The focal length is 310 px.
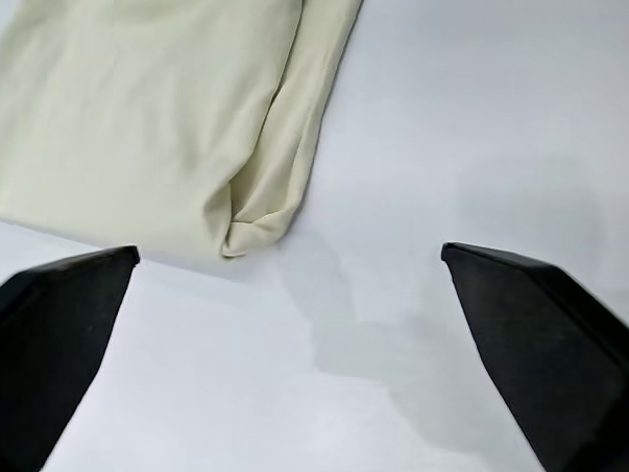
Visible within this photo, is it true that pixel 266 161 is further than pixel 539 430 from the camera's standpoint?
Yes

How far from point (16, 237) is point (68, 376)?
0.238m

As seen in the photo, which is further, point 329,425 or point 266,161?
point 266,161

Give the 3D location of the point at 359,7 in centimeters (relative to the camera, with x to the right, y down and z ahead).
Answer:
(2.7, -13.8, 19.7)

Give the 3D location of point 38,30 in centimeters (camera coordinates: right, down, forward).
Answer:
(-28.5, -21.1, 32.5)

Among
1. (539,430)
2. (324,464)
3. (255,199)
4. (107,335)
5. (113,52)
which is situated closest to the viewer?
(539,430)

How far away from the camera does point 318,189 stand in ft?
0.554

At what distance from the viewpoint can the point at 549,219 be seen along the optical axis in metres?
0.131

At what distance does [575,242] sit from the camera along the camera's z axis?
0.126m

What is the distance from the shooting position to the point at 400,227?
0.153m

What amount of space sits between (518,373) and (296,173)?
13.5 cm

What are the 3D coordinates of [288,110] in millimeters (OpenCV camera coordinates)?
(-15, -73, 188)

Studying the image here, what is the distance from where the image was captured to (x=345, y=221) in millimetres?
161

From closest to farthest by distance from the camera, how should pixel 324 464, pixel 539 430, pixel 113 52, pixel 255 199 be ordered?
pixel 539 430 < pixel 324 464 < pixel 255 199 < pixel 113 52

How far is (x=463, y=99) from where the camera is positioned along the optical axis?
0.525ft

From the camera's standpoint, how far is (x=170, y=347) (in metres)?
0.170

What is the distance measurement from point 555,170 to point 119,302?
0.566 ft

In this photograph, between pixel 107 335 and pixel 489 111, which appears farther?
pixel 489 111

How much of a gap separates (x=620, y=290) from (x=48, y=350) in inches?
6.91

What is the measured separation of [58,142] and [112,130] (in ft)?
0.190

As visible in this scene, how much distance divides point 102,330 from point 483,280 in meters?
0.100

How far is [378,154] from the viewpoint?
166 mm

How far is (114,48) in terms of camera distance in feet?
0.871
